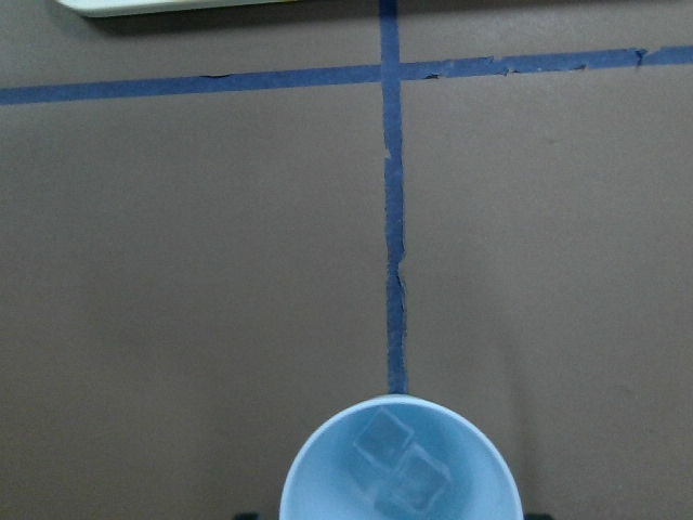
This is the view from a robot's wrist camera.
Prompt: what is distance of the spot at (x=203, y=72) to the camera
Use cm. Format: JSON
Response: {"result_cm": 27.5}

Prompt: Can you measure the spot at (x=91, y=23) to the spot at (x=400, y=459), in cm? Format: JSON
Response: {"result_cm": 28.9}

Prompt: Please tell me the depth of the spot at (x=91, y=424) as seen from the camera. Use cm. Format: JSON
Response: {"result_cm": 25.6}

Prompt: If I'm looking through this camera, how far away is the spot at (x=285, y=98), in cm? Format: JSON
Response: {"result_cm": 26.9}

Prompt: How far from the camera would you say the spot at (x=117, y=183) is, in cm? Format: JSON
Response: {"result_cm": 27.1}

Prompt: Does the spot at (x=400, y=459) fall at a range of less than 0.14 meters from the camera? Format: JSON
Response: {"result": false}

